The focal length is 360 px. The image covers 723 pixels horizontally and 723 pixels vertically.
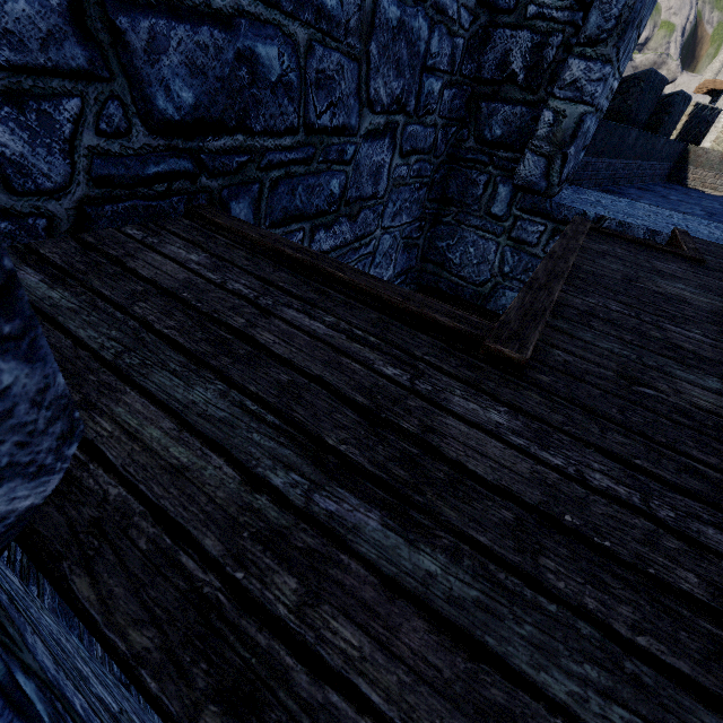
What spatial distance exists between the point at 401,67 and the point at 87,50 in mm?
2892

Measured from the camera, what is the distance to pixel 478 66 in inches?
182

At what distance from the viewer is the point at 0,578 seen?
127 centimetres

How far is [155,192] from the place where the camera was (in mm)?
2082

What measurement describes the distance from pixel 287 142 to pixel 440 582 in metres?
2.98

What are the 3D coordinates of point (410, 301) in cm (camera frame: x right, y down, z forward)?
(22, -27, 164)

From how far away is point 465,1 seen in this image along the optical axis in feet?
12.9

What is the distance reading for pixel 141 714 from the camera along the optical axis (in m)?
2.83

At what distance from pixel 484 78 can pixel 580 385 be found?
501 cm

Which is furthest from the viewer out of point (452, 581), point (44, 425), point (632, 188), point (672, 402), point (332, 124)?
point (632, 188)

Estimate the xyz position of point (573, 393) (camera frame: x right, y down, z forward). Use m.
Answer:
(0.81, 0.12, 1.38)

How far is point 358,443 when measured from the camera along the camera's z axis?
102 centimetres

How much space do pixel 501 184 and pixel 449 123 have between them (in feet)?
3.61

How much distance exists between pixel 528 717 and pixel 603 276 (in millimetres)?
2742

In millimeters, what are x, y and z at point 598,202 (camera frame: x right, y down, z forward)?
(3504, -2350, 5352)

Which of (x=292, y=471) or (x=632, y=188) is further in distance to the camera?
(x=632, y=188)

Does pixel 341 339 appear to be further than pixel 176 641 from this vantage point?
Yes

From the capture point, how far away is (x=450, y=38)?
3994mm

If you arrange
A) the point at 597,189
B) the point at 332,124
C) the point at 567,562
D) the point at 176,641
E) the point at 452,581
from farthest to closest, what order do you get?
the point at 597,189, the point at 332,124, the point at 567,562, the point at 452,581, the point at 176,641

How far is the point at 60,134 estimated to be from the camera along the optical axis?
64.0 inches

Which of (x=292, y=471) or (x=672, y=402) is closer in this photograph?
(x=292, y=471)

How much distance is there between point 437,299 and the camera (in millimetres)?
6012

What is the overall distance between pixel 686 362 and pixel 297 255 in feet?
6.50
